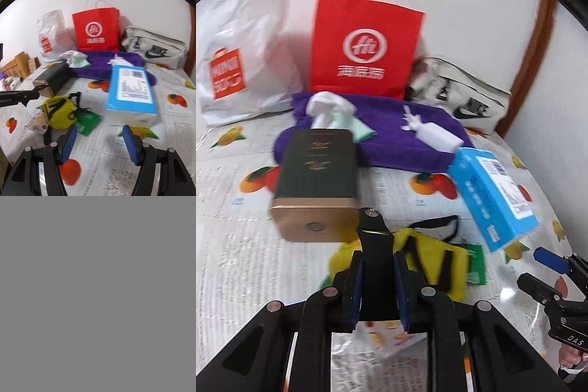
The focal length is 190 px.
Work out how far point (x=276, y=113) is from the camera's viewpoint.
32.0 cm.
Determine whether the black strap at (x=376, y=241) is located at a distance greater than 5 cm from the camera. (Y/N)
Y.
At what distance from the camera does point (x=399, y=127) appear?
37.2 cm.
